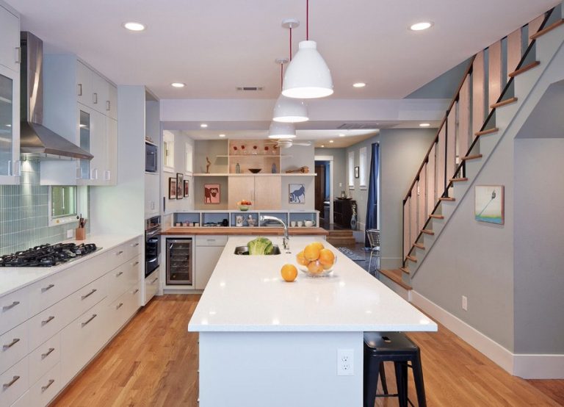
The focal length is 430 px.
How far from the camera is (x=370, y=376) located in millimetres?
2023

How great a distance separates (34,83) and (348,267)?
8.79ft

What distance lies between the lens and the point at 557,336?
321cm

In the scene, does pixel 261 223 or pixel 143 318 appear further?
pixel 261 223

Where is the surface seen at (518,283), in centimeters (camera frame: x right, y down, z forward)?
(177, 60, 320)

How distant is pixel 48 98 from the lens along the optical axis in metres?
3.62

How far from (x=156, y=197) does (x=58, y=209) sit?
5.31 feet

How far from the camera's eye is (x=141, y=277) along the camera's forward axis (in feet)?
15.8

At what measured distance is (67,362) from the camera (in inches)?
116

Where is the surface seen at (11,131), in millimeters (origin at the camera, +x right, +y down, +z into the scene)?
(-1700, -450, 2684)

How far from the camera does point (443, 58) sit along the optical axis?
3740 mm

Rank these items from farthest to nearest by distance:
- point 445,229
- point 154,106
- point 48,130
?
point 154,106, point 445,229, point 48,130

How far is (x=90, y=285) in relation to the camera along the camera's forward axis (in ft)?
11.0

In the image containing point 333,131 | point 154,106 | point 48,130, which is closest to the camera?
point 48,130

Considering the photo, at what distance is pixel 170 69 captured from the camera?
408 cm

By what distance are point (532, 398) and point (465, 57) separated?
2715mm

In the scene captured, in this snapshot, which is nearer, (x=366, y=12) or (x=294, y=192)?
(x=366, y=12)

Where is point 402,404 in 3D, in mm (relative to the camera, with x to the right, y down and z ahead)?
(632, 1051, 2236)

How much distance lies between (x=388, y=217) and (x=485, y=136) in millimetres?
3518

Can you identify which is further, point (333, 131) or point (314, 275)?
point (333, 131)

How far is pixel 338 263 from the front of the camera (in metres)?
3.10

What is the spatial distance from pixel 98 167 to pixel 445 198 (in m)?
3.47

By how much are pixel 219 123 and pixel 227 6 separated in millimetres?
3035
